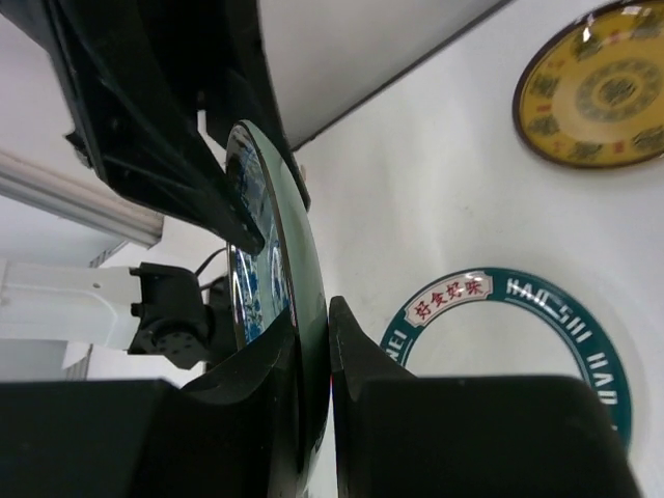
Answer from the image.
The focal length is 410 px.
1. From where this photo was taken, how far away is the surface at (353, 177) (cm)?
46.7 centimeters
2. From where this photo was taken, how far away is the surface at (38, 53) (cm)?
46.1 centimeters
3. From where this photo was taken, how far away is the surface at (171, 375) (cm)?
55.8 centimeters
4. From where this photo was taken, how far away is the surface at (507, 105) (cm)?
36.8 centimeters
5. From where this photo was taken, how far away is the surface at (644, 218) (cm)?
27.1 centimeters
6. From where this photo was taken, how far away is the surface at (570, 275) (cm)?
28.8 centimeters
